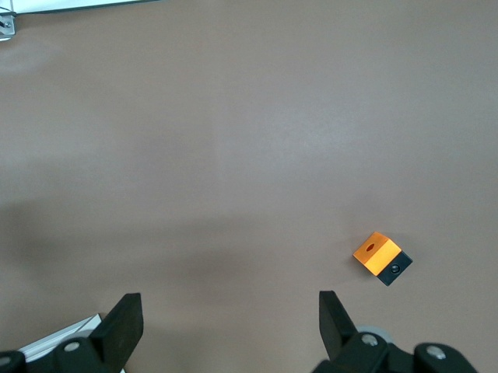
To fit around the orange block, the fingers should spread 70 mm.
